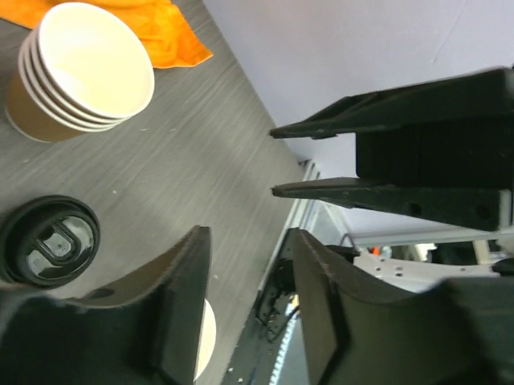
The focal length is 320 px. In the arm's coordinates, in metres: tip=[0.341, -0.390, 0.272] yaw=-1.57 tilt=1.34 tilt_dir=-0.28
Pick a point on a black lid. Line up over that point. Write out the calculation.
Black lid: pixel (50, 234)
Spot straight below the gripper: (60, 265)
Offset right in the image ≈ -0.015 m
Offset up in the image ≈ 0.026 m
Image right, in the arm's axes = (cos(yaw), sin(yaw)) = (cos(-1.57), sin(-1.57)) = (0.001, -1.000)
Image up, in the arm's axes = (-sin(yaw), cos(yaw)) = (1.000, 0.001)
Move = offset right × image right + offset up × image up = -0.015 × (0.001, -1.000) + 0.026 × (1.000, 0.001) = (0.026, 0.015) m
Goal = tip + move = (0.341, -0.390) + (0.026, 0.015) = (0.367, -0.375) m
Distance to move = √(0.026² + 0.015²) = 0.030 m
Lined up before the move (within 0.02 m)? 0.030 ≥ 0.02, so no
